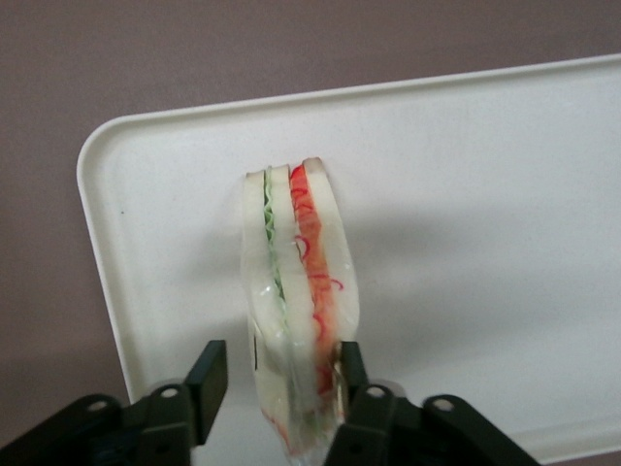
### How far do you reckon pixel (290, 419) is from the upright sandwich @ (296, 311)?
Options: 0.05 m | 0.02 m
0.05 m

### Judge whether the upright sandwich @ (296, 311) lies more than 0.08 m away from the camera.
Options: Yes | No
Yes

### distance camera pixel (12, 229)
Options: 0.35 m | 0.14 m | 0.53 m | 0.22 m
0.22 m

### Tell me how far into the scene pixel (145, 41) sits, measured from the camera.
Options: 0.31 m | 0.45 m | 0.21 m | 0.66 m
0.21 m

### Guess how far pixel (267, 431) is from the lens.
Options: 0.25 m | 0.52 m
0.25 m

